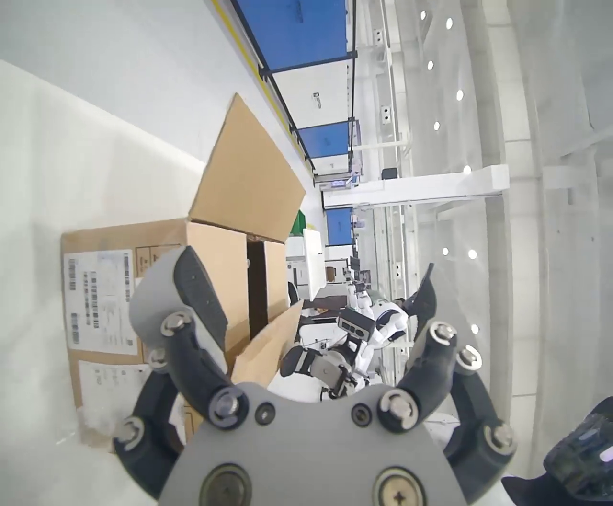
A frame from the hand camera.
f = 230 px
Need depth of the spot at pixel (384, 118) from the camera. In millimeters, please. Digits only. 5676
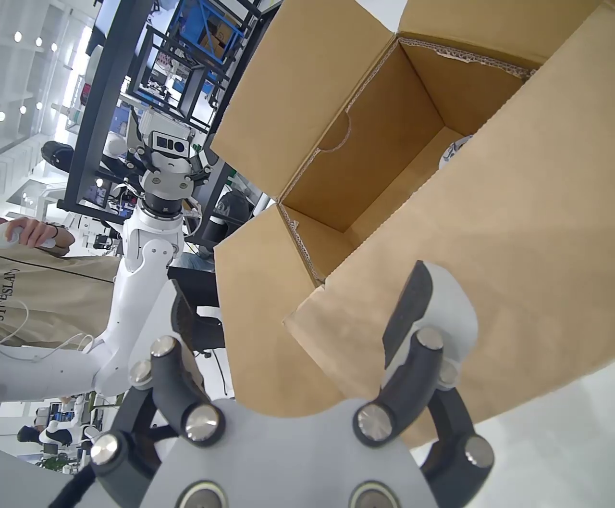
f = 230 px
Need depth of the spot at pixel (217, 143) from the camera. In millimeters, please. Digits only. 309
